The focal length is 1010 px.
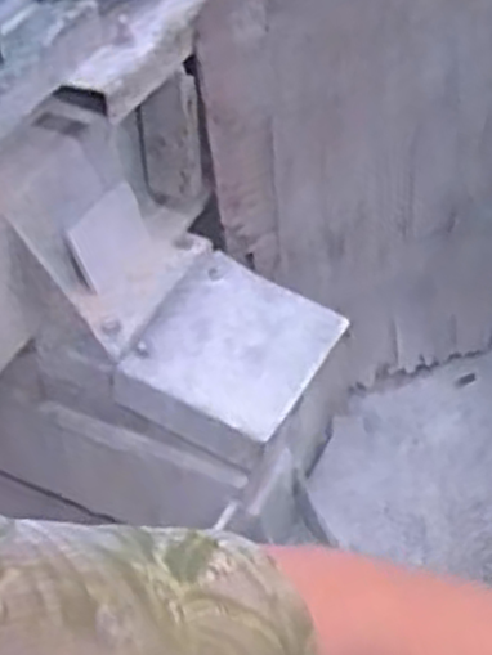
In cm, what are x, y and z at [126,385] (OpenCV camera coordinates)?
(-15.6, 7.8, 134.0)

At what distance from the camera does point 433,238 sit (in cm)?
175.5

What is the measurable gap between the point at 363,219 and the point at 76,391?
1.959ft

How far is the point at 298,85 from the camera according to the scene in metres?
1.49

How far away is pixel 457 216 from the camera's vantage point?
1.74 m

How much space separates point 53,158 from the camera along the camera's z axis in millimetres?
1327

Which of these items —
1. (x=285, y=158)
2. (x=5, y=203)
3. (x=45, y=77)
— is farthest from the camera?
(x=285, y=158)

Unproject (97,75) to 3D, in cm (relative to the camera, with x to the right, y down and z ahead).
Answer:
(-17.1, -28.9, 123.2)

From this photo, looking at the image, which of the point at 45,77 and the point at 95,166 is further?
the point at 95,166

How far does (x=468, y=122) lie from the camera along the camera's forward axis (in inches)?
63.74

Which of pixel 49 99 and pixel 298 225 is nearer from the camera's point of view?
pixel 49 99

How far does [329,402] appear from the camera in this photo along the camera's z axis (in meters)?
1.75

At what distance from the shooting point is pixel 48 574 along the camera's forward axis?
0.806ft

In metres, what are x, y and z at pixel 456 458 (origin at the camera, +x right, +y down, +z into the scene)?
(0.365, 0.227, 1.721)

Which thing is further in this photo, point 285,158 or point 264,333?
point 285,158

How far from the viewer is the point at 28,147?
1.30m

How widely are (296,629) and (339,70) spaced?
4.186ft

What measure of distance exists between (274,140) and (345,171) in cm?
14.9

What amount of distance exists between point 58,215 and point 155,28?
0.27 meters

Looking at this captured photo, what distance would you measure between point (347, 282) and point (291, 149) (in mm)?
279

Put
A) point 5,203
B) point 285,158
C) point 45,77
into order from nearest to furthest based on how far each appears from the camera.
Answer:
1. point 45,77
2. point 5,203
3. point 285,158

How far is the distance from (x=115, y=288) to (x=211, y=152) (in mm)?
254

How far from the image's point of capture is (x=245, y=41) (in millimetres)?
1394
